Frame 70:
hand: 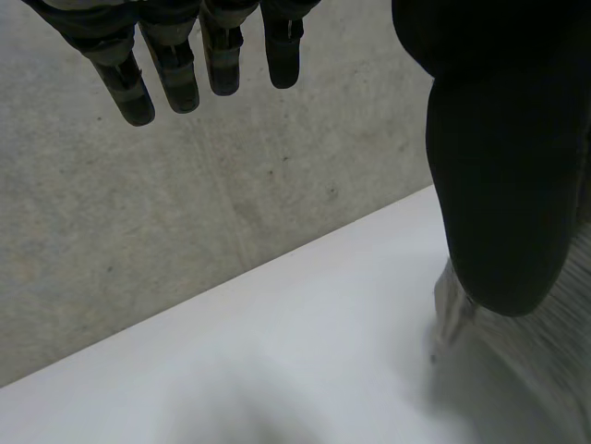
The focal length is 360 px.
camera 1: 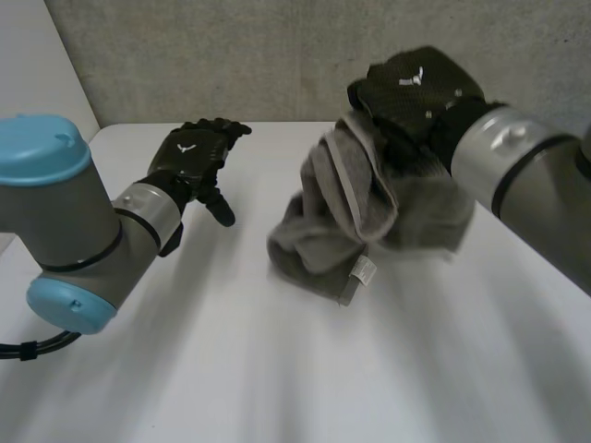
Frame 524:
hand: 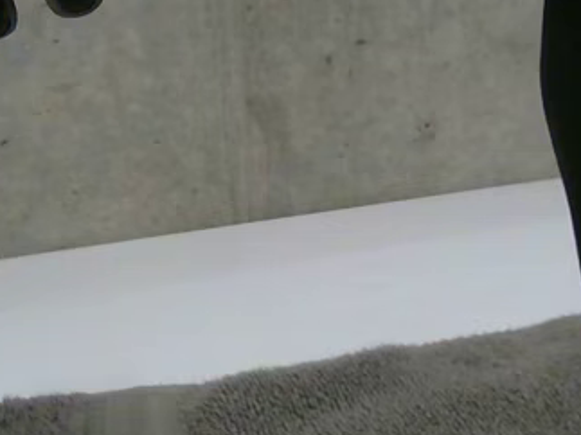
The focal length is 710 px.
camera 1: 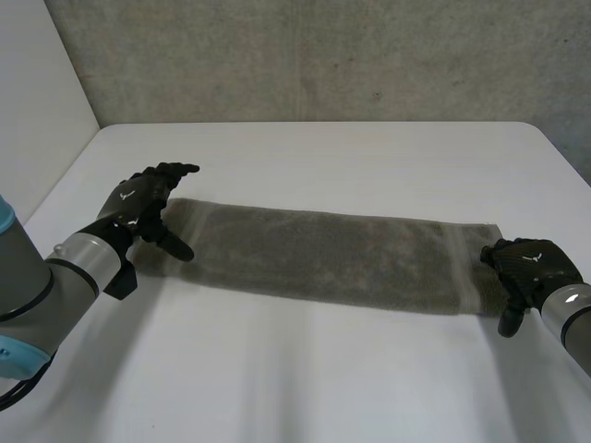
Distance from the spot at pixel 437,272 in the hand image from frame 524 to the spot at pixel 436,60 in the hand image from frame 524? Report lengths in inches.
12.5
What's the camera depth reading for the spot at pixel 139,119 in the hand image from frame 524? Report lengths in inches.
25.4
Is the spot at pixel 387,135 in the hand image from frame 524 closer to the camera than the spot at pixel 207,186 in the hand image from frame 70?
No
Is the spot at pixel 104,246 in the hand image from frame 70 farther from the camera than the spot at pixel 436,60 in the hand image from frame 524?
No
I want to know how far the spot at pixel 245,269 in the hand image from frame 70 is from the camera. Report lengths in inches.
26.2
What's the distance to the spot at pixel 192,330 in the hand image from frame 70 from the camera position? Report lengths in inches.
19.8
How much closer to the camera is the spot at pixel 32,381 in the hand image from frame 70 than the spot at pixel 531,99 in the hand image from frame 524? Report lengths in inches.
12.1
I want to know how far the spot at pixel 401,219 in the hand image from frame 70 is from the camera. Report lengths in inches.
27.0
